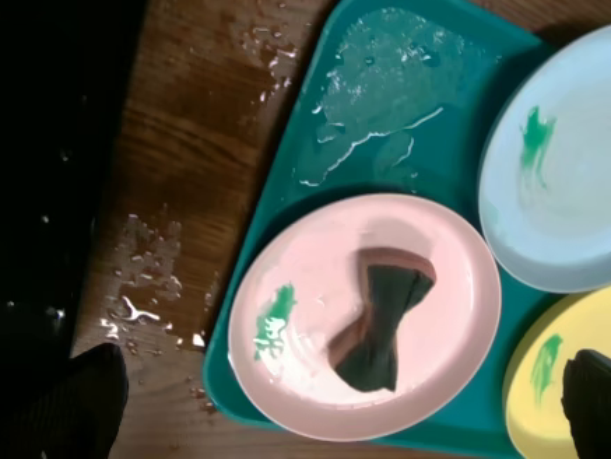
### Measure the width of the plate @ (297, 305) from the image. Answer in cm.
18.7 centimetres

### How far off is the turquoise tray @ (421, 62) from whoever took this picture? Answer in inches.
10.8 inches

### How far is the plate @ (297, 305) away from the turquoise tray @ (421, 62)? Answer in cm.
17.5 centimetres

